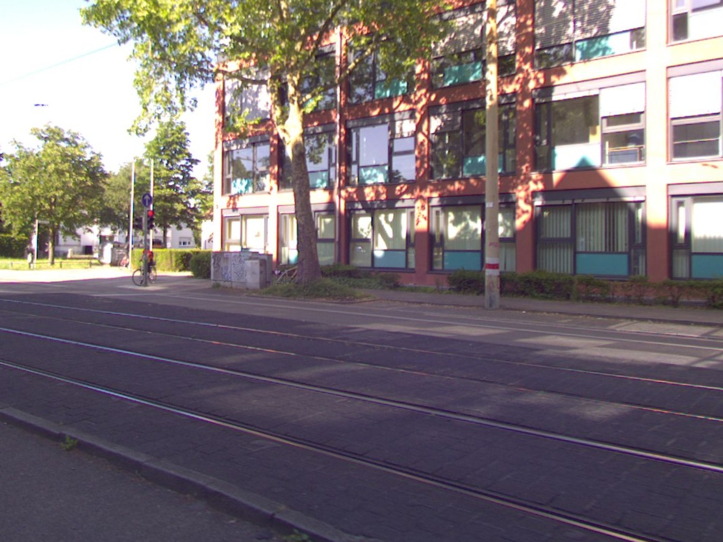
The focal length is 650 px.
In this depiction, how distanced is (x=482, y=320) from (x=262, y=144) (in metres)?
16.1

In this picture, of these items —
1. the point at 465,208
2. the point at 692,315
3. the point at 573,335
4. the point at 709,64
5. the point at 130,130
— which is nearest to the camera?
the point at 573,335

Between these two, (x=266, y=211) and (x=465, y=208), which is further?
(x=266, y=211)

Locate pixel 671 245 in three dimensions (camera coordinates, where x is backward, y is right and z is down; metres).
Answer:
(-19.47, 8.42, -0.76)

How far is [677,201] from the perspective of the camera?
19377 millimetres

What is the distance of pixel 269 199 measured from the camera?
2839 cm

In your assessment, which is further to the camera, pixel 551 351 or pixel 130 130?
pixel 130 130

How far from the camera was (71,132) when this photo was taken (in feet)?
131

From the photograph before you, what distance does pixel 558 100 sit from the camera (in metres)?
21.0

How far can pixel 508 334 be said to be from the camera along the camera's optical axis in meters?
12.9

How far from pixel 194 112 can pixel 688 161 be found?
18.1m

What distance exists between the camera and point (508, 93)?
21789mm

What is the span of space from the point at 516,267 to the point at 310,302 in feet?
22.5

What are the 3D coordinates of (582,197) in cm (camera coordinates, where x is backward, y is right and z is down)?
(-2071, 653, -221)

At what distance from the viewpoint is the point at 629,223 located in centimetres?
2046

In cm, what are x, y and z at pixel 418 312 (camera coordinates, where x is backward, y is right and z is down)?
(-1777, 145, 106)

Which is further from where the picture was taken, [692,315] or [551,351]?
[692,315]

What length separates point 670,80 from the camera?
19.3 meters

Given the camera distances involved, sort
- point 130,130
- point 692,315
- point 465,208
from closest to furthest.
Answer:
point 692,315, point 465,208, point 130,130

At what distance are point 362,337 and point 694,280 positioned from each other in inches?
425

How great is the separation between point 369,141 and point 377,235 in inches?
151

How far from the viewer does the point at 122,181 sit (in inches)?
2667

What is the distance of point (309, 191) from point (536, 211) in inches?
285
